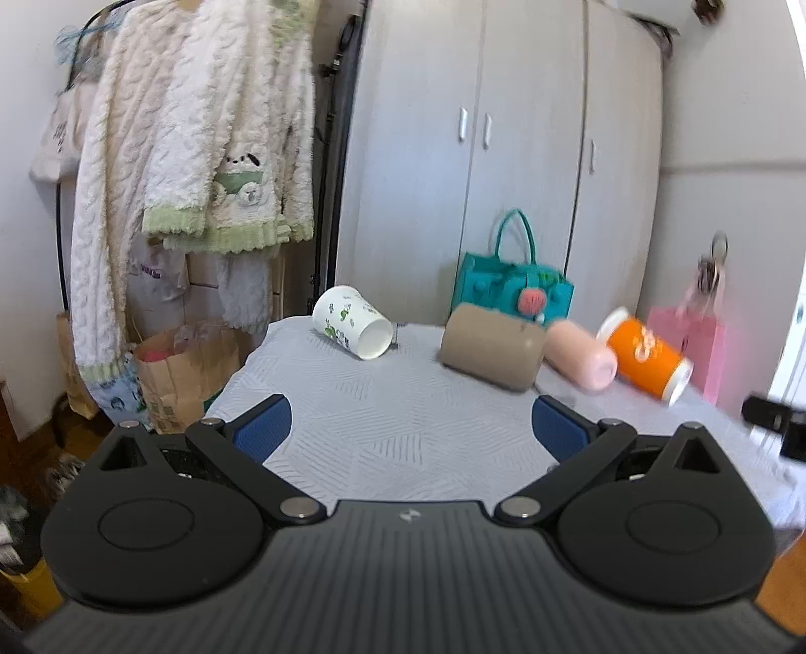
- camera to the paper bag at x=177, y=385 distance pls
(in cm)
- Looks like 82.7 cm.
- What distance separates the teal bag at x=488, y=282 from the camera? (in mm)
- Somewhere near 889 mm.
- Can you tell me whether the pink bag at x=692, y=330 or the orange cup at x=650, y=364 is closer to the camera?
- It looks like the orange cup is nearer.
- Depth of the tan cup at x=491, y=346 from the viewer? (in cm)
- The camera is 38.8 cm from the tan cup at x=491, y=346.
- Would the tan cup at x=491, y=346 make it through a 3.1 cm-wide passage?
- no
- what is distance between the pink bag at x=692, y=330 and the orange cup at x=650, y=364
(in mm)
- Somewhere around 649 mm.
